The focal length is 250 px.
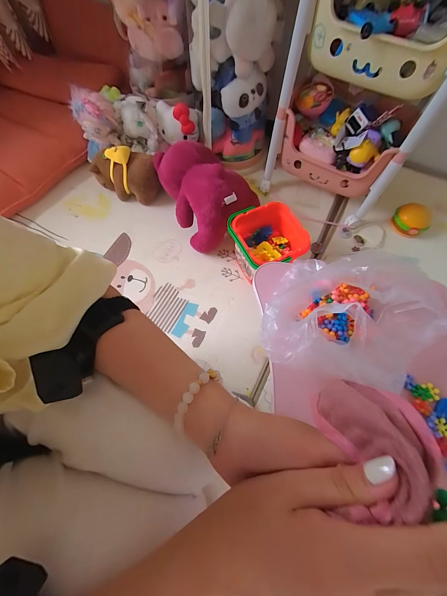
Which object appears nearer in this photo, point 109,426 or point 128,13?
point 109,426

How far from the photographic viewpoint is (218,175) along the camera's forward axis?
2.242 ft

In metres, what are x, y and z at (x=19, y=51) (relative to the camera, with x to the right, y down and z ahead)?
(-0.800, -0.966, 0.994)

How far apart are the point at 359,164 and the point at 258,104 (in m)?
0.35

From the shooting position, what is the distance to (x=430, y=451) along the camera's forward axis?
128mm

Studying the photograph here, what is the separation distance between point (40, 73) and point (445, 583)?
1.63 metres

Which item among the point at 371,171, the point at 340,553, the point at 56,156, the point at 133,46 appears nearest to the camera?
the point at 340,553

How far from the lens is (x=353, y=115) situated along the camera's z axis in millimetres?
696

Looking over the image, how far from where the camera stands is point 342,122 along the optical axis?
73.2 centimetres

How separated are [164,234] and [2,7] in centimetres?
102.3

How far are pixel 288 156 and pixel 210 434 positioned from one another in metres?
0.86

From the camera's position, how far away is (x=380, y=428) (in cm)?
12.9

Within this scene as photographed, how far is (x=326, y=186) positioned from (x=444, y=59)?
0.36 meters

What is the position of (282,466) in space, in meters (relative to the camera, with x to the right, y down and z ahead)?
(0.035, 0.100, 0.151)

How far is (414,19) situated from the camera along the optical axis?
1.693 ft

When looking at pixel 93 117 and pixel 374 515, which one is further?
pixel 93 117

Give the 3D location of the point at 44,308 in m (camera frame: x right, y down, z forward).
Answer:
(-0.148, 0.009, 0.210)

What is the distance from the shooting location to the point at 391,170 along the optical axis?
2.264 feet

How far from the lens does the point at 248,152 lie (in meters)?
0.91

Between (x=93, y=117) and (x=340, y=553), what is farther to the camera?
(x=93, y=117)

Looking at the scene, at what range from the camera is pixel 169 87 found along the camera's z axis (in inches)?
35.65

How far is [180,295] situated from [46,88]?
1058 mm

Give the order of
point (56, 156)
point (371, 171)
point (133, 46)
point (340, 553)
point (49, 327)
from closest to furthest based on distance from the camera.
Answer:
point (340, 553) < point (49, 327) < point (371, 171) < point (133, 46) < point (56, 156)
